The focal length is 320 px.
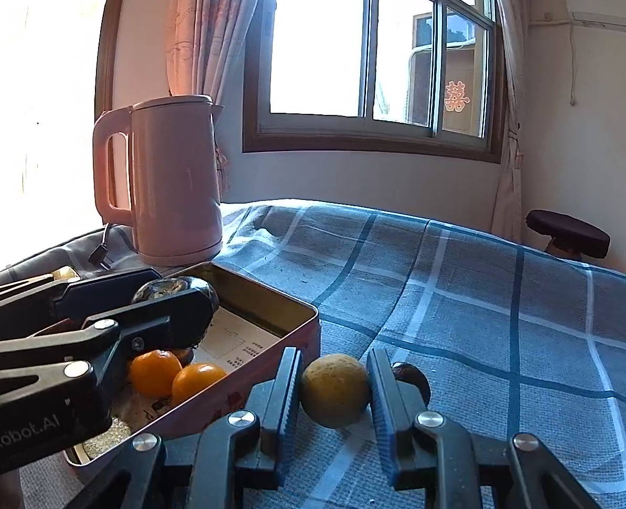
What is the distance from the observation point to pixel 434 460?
2.45 inches

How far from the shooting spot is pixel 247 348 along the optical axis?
264 millimetres

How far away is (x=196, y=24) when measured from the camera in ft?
2.658

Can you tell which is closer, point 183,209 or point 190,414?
point 190,414

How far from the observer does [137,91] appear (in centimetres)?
88.6

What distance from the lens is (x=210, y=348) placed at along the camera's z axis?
0.261 metres

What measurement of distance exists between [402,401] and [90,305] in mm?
142

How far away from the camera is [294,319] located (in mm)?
261

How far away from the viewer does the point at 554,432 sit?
15.9cm

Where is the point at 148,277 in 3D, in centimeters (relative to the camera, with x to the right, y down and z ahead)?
(-8.6, 1.1, 15.2)

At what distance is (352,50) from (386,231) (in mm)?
1313

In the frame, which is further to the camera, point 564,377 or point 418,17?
point 418,17

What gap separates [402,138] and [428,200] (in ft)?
1.329

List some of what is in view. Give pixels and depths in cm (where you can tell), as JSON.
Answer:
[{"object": "dull yellow round fruit", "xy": [336, 390], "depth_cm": 9.8}, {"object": "tray", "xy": [273, 295], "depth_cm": 26.6}, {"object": "small dark fruit", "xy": [414, 374]}]

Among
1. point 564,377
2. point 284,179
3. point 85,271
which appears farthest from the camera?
point 284,179

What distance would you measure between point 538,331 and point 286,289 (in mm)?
290

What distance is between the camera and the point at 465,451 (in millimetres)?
59

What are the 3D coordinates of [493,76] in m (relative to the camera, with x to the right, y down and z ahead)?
(1.251, -1.290, 1.769)
